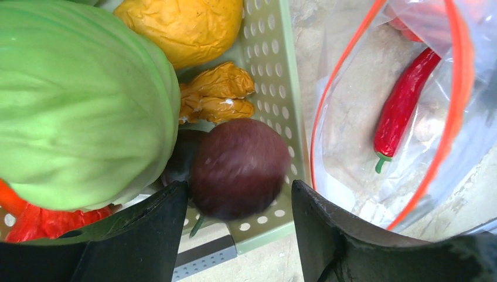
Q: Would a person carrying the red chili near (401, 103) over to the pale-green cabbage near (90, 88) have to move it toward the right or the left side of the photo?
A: Left
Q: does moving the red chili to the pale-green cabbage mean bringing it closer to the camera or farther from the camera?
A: Closer
